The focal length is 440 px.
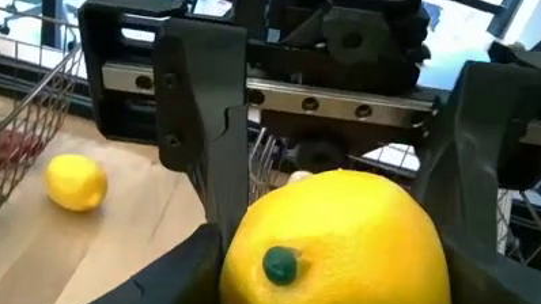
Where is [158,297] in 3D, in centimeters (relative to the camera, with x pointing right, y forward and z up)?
(-1.7, 6.7, -2.3)

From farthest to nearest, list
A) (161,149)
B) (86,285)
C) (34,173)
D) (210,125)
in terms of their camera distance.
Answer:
1. (34,173)
2. (86,285)
3. (161,149)
4. (210,125)

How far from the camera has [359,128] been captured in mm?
168

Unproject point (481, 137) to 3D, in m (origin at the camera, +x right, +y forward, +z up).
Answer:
(0.067, 0.137, 0.004)

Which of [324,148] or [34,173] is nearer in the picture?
[324,148]

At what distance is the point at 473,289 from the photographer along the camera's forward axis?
7.8cm

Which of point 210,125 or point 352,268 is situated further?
point 210,125

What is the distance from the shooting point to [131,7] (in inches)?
5.77

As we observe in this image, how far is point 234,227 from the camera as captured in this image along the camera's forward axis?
117 mm

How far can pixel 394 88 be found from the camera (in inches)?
6.48

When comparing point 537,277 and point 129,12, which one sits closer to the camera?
point 537,277

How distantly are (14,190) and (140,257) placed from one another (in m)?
0.146

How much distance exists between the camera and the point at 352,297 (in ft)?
0.267

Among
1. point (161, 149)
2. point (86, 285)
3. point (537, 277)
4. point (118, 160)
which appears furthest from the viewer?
point (118, 160)

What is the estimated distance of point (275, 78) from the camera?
6.47 inches

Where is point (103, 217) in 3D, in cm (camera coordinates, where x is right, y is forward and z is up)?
(-16.3, 43.3, -6.5)

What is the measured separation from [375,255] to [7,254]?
1.238 ft

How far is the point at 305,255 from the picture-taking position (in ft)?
0.279

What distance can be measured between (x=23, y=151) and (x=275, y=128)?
385 millimetres

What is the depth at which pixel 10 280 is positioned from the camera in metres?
0.349

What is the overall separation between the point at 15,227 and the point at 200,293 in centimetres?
38.3

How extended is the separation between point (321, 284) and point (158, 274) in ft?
0.099
